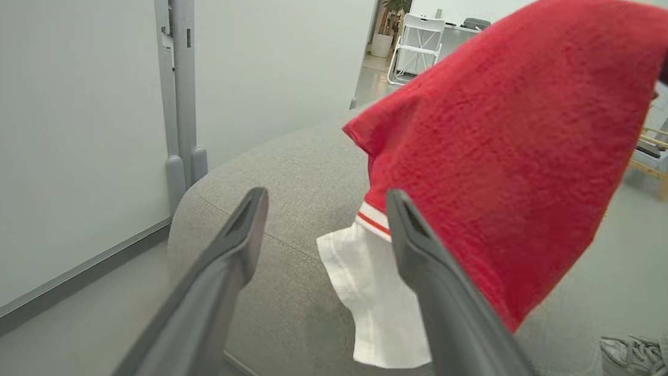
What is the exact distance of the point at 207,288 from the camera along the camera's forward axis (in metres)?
0.067

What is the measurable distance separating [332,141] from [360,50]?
977 mm

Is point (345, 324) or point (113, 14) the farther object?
point (113, 14)

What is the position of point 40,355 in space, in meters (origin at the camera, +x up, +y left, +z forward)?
(-0.283, 0.492, 0.451)

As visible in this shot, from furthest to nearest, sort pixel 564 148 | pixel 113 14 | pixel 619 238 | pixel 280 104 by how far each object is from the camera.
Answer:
pixel 619 238 > pixel 280 104 > pixel 113 14 > pixel 564 148

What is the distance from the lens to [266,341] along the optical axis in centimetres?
36.2

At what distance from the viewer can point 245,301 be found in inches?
14.01

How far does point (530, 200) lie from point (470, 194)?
0.032 m

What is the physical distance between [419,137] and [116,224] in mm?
640

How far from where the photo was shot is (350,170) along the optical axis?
17.92 inches

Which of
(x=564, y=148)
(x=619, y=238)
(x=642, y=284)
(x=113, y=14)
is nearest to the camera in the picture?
(x=564, y=148)

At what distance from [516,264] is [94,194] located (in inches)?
25.44

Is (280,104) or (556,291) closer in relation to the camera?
(556,291)

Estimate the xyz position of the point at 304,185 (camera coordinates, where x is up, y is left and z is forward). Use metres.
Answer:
(0.005, 0.040, 0.408)

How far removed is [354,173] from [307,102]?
28.09 inches

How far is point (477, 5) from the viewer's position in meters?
3.322

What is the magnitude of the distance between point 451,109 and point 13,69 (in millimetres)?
541

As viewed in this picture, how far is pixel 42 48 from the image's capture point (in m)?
0.370

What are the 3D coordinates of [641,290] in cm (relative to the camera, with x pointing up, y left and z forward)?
(-37.7, -112.4, 108.1)

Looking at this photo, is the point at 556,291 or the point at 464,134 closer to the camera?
the point at 464,134

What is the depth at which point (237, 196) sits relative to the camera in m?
0.389

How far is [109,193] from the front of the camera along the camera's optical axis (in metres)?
0.541

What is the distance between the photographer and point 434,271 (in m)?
0.076
